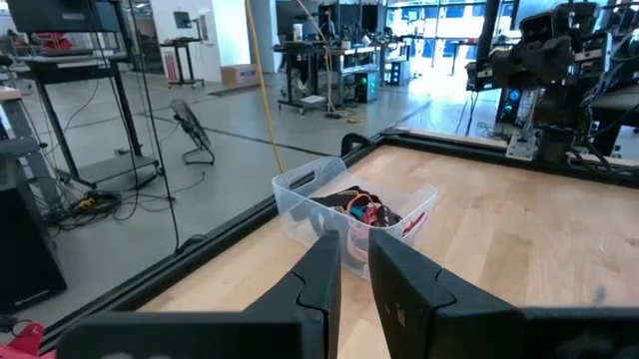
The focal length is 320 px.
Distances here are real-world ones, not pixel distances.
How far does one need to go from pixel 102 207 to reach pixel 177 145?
1.343 m

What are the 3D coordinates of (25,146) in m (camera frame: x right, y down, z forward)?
(-1.710, -0.210, 1.843)

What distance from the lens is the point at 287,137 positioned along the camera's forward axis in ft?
11.924

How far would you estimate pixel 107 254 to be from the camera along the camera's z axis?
175.0 cm

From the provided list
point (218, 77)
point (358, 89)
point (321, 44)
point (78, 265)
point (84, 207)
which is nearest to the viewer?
point (78, 265)

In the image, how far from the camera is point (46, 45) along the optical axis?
2256 millimetres

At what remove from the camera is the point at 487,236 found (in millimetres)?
454

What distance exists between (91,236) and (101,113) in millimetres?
3196

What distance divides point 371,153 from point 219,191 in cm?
188.2

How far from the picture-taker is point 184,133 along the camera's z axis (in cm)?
379.0

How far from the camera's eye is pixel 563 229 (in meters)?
0.466

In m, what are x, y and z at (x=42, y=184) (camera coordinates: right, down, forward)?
(-1.823, 0.017, 2.083)

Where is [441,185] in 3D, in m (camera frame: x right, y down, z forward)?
(0.224, 0.007, 0.604)

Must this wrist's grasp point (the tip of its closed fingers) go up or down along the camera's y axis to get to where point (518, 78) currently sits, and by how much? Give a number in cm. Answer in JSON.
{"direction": "up", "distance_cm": 18.5}

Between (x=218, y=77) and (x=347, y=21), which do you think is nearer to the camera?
(x=347, y=21)

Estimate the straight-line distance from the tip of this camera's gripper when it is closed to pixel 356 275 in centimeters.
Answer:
29.0

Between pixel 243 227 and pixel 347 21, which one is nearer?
pixel 243 227

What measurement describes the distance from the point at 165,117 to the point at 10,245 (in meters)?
3.241

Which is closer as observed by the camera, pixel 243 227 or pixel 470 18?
pixel 243 227

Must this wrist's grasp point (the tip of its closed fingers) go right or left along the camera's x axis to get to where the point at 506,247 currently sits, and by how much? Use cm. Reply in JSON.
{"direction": "right", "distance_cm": 23.8}

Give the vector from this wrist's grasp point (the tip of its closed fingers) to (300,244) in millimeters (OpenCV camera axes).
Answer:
(-40, 66, 331)

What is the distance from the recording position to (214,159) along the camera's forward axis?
9.940 feet

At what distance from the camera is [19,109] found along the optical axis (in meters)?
1.839

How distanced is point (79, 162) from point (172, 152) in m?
0.785

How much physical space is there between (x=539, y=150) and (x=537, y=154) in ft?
0.034

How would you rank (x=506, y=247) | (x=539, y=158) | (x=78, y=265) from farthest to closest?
(x=78, y=265) > (x=539, y=158) > (x=506, y=247)

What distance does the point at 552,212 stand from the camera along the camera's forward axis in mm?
510
